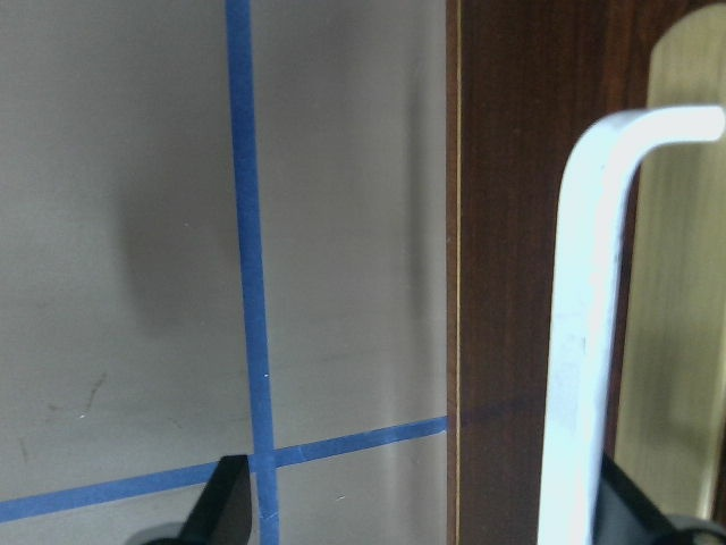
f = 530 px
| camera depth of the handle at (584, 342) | 0.119 meters |
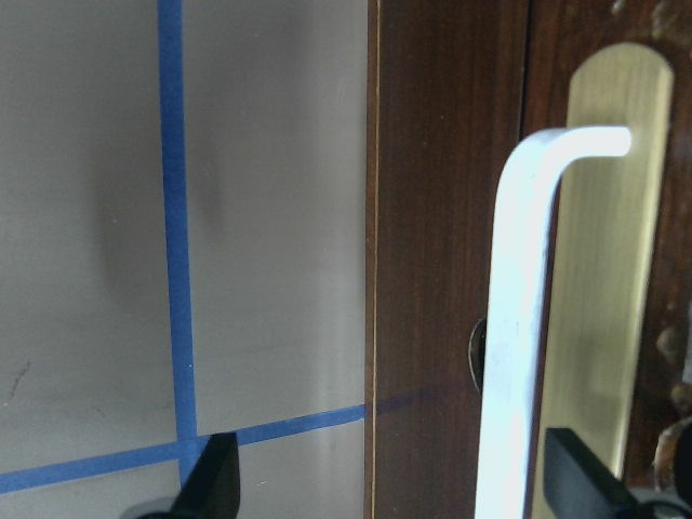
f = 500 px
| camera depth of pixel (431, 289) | 0.227 meters |
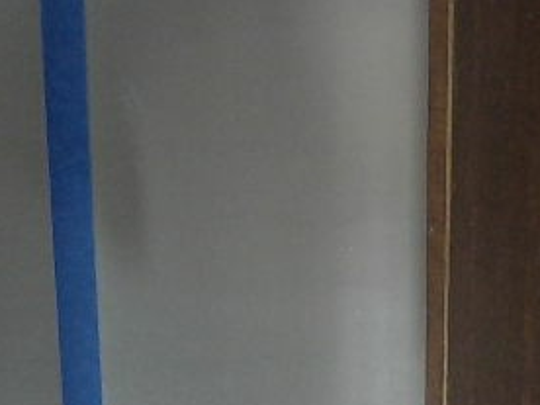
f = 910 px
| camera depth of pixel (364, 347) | 0.269 meters |
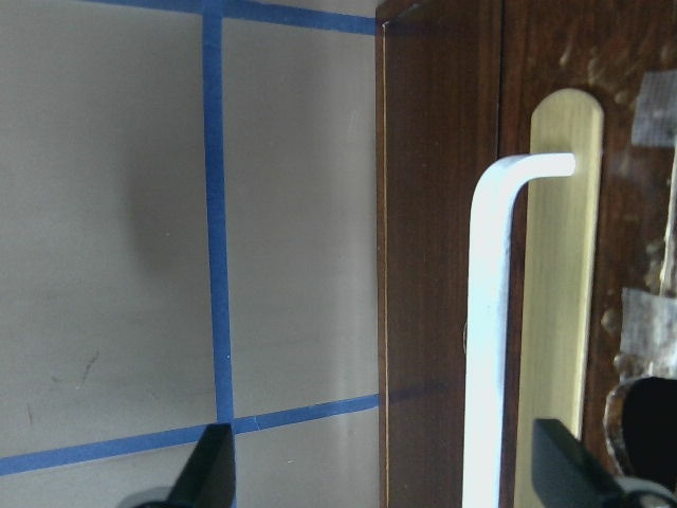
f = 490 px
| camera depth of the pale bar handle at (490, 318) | 0.162 meters |
